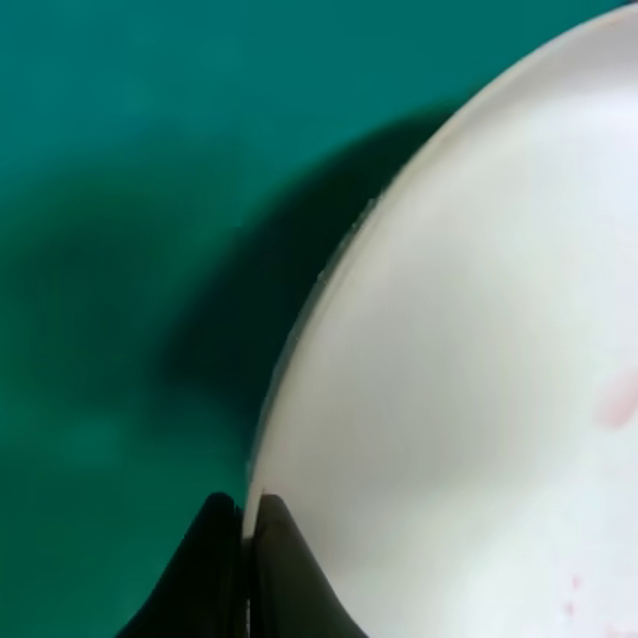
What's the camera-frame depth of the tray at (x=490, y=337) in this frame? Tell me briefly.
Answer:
Estimated at 11.7 centimeters.
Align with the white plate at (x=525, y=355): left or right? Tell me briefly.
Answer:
Right for the white plate at (x=525, y=355).
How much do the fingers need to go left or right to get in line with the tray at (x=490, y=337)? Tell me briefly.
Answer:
Close to 5.1 centimeters right.
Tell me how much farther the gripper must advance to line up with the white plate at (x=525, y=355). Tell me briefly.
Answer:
The white plate at (x=525, y=355): 3.4 centimeters.
